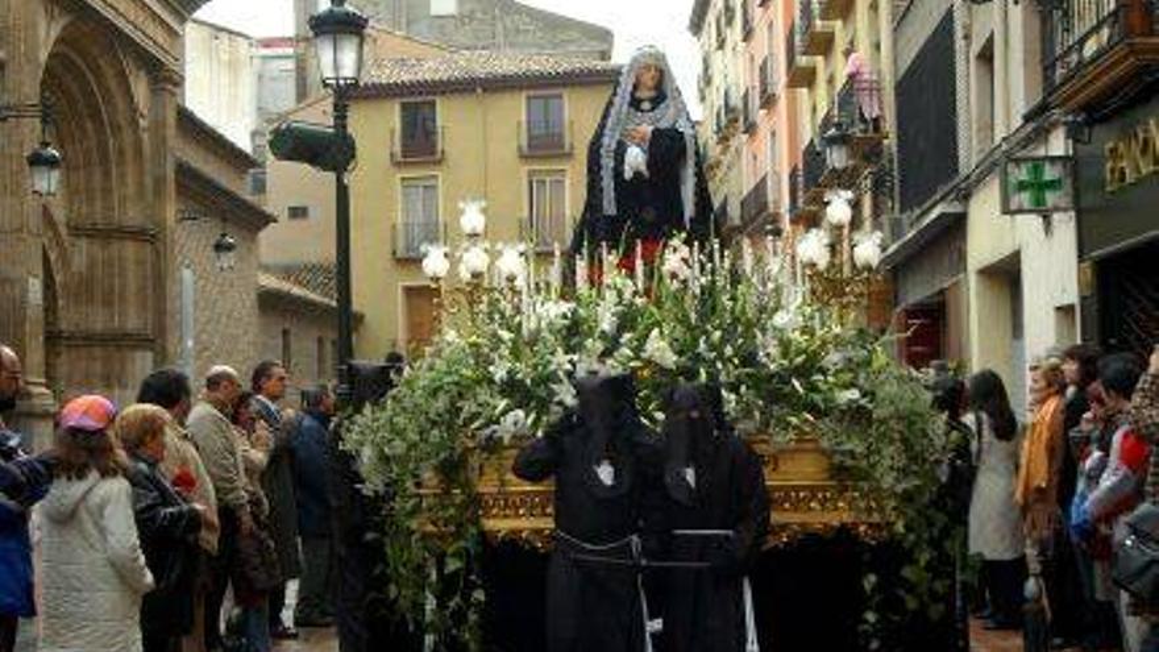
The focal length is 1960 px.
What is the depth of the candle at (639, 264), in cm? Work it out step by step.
Edges: (640, 239), (640, 289)
True size ~ 23.1 cm
Size in the image = 289 - 239 = 50 px
Distance from the camera = focal length * true size / size in the image = 1960 * 23.1 / 50 = 905.5 cm
